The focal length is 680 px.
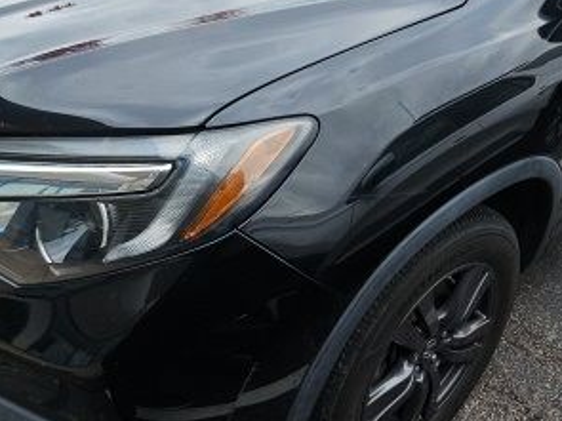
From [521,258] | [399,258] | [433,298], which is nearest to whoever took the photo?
[399,258]

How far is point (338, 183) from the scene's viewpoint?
4.02 ft

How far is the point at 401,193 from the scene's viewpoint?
133 cm

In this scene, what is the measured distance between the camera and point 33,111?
1206mm

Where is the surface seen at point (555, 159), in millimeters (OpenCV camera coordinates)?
(737, -138, 1763)

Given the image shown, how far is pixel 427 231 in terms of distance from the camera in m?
1.40

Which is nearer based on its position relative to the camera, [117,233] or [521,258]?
[117,233]

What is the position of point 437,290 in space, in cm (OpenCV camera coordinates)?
(38, 19, 164)

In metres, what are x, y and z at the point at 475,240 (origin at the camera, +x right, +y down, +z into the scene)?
(0.47, 0.07, 1.60)

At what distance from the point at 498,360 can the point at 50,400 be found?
156 cm

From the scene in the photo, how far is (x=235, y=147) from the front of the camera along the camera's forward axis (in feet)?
3.82

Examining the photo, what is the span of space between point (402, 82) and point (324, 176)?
0.28 metres

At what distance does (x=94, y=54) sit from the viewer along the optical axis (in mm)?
1292

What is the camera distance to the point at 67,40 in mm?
1360

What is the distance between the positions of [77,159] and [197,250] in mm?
254

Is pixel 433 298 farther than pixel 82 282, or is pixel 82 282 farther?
pixel 433 298

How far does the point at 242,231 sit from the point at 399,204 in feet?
1.14

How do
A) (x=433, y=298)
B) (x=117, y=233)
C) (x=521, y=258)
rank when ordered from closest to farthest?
(x=117, y=233) < (x=433, y=298) < (x=521, y=258)

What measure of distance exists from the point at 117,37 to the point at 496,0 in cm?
88

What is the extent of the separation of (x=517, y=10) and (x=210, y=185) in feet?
3.04

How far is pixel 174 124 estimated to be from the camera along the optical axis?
3.81 feet

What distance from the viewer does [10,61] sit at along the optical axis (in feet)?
4.30

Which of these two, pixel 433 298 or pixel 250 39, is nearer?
pixel 250 39
